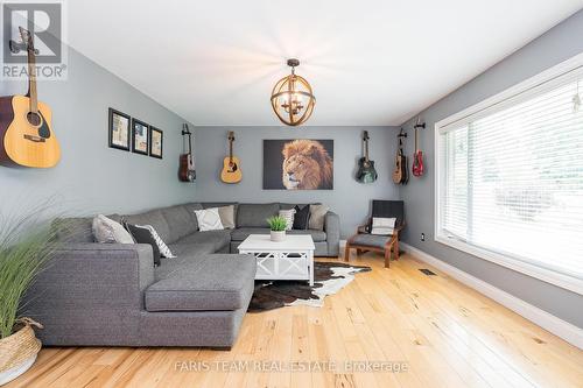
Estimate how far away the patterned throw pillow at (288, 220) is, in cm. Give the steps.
Opposite edges: (287, 209), (287, 230)
Real size ≈ 35.0 cm
Apparent size = 230 - 209 = 21 px
Focal length ≈ 280 px
Distance from the camera = focal length * real size / apparent size = 280 * 35.0 / 21 = 466.7 cm
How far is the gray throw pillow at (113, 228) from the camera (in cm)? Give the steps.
Opposite edges: (92, 234), (131, 235)
Real size ≈ 29.2 cm
Apparent size = sqrt((131 - 92)^2 + (235 - 234)^2) = 39 px
Distance from the camera = focal length * real size / apparent size = 280 * 29.2 / 39 = 209.6 cm
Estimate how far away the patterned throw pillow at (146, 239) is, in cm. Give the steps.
Opposite edges: (126, 223), (160, 263)
Real size ≈ 43.9 cm
Apparent size = sqrt((160 - 126)^2 + (263 - 223)^2) = 52 px
Distance from the camera = focal length * real size / apparent size = 280 * 43.9 / 52 = 236.4 cm
